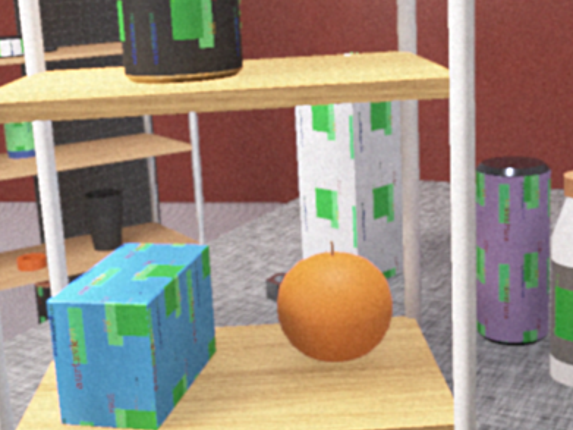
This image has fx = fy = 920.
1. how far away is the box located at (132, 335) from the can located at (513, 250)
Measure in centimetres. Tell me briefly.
28.3 cm
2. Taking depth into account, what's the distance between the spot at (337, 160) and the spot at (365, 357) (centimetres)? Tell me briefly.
Roughly 21.4 cm in a straight line.
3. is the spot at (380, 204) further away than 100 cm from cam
no
